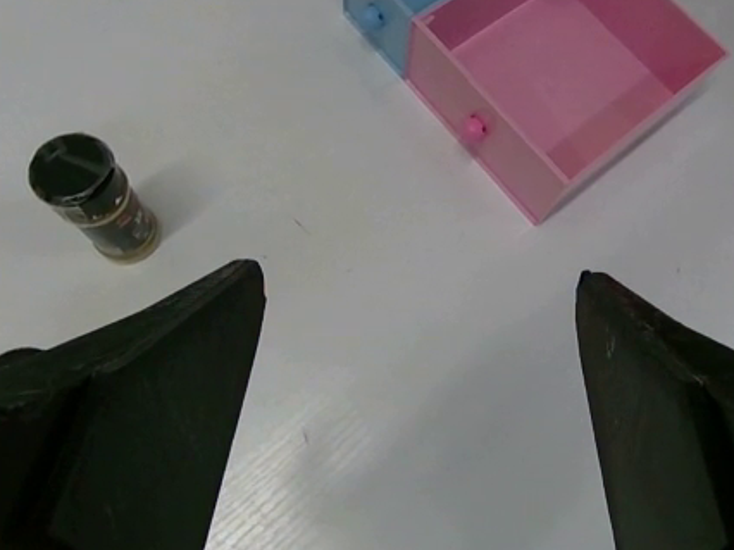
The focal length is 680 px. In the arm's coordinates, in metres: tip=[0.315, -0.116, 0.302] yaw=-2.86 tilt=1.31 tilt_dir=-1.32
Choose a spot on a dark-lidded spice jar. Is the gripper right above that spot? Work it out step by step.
Dark-lidded spice jar: pixel (76, 176)
Where the gripper would land: (376, 429)
Error right in the picture: about -0.160 m
Error up in the picture: about 0.106 m
Picture right, in the arm's axes = (cos(yaw), sin(yaw)) = (cos(-2.86), sin(-2.86)) = (-0.961, -0.278)
Picture up, in the arm's axes = (-sin(yaw), cos(yaw)) = (0.278, -0.961)
Move = error right * picture right + error up * picture up = -0.160 * (-0.961, -0.278) + 0.106 * (0.278, -0.961) = (0.183, -0.057) m
New position = tip + move = (0.315, -0.116) + (0.183, -0.057) = (0.498, -0.173) m
Length of the move = sqrt(0.183^2 + (-0.057)^2) = 0.192 m
Lined up (within 0.02 m)? 0.192 >= 0.02, so no
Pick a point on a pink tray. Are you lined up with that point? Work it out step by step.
Pink tray: pixel (555, 59)
Where the gripper would land: (376, 429)
Error right in the picture: about 0.126 m
Error up in the picture: about 0.280 m
Picture right, in the arm's axes = (cos(yaw), sin(yaw)) = (cos(-2.86), sin(-2.86)) = (-0.961, -0.278)
Picture up, in the arm's axes = (-sin(yaw), cos(yaw)) = (0.278, -0.961)
Move = error right * picture right + error up * picture up = 0.126 * (-0.961, -0.278) + 0.280 * (0.278, -0.961) = (-0.043, -0.304) m
New position = tip + move = (0.315, -0.116) + (-0.043, -0.304) = (0.272, -0.420) m
Length of the move = sqrt((-0.043)^2 + (-0.304)^2) = 0.307 m
Lined up (within 0.02 m)? 0.307 >= 0.02, so no
